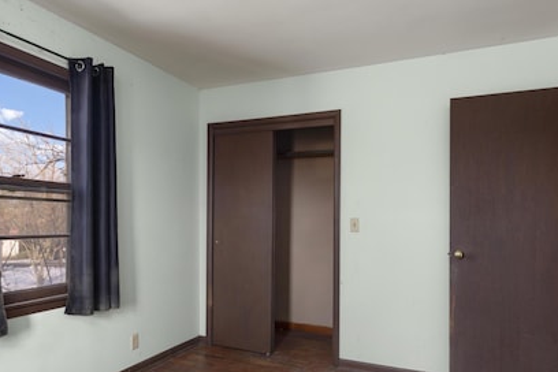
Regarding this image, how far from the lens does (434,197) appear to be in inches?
112

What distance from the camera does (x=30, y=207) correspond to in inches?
89.9

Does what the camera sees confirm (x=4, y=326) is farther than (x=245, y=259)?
No

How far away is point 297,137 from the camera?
4.20 meters

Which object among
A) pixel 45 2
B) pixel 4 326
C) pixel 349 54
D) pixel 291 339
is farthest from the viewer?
pixel 291 339

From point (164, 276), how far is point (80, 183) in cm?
113

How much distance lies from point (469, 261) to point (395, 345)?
0.87m

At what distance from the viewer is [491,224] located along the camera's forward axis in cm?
249

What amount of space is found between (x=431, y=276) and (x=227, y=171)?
6.44ft

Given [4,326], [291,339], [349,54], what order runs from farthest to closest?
[291,339] → [349,54] → [4,326]

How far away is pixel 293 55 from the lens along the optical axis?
3012mm

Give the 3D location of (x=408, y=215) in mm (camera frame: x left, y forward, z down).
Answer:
(-985, 2905, 234)

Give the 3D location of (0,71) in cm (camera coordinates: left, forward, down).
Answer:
(153, 221, -61)

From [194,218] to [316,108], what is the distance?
4.93 ft

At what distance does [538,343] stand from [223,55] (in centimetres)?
294

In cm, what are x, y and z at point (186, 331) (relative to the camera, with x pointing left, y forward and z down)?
(85, 341, 135)

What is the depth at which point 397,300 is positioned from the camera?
2874mm

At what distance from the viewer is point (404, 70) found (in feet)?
9.96

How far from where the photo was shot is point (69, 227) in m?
2.48

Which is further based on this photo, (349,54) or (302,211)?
(302,211)

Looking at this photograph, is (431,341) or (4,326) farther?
(431,341)

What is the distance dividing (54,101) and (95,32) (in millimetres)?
581

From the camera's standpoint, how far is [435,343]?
273 cm
